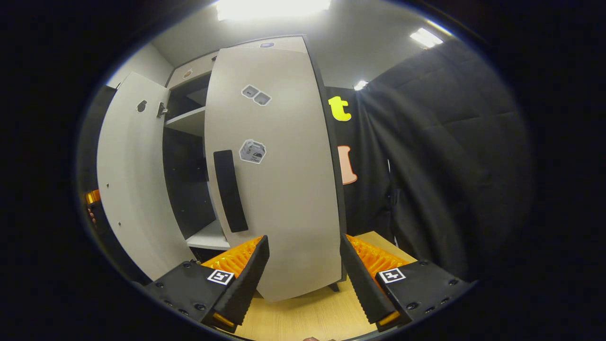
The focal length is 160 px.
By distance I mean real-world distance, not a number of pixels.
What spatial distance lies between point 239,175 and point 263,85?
234 millimetres

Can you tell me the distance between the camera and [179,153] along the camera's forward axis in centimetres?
41.4

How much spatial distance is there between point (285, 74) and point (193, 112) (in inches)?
11.86

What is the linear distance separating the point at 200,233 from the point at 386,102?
1.35m

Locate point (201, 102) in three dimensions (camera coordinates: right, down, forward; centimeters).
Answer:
(-46.4, -37.1, 49.1)

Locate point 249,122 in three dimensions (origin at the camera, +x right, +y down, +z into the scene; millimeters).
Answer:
(-110, -118, 274)

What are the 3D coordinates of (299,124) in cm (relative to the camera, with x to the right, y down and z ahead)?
(-0.9, -11.7, 29.9)

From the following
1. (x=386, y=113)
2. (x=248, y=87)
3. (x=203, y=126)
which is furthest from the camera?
(x=386, y=113)

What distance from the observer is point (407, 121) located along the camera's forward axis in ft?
2.38

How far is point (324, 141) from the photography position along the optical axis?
312 millimetres

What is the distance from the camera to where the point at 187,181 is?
0.45 meters

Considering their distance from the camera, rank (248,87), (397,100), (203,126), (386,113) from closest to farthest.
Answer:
(248,87), (203,126), (397,100), (386,113)

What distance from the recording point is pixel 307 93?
29.7 cm

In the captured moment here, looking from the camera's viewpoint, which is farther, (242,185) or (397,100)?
(397,100)

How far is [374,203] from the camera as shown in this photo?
3.372ft

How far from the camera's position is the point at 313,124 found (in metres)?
0.30

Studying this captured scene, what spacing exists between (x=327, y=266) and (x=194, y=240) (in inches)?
17.19

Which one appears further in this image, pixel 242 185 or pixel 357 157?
pixel 357 157

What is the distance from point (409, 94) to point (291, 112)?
875 mm

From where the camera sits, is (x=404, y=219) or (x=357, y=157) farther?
(x=357, y=157)

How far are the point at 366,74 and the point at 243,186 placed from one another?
4.746 ft

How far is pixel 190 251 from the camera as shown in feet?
1.08

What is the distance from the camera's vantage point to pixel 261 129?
281 millimetres
